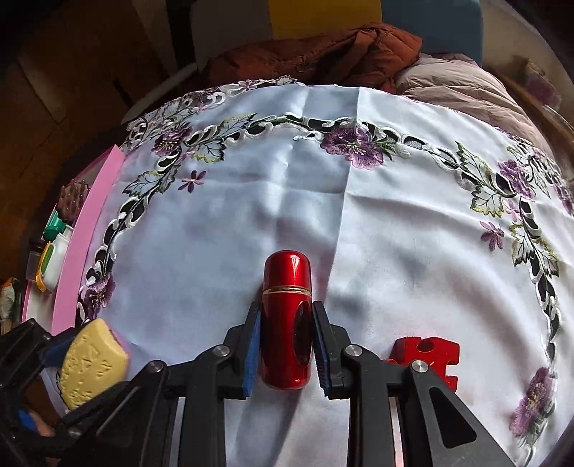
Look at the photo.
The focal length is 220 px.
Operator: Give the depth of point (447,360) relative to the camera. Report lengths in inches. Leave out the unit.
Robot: 3.3
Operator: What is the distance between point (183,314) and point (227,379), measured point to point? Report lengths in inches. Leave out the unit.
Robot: 3.1
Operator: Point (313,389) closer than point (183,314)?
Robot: yes
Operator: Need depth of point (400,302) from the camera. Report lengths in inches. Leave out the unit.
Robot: 4.5
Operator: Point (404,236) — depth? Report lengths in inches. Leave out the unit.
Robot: 5.1
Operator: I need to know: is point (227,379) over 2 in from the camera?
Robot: yes
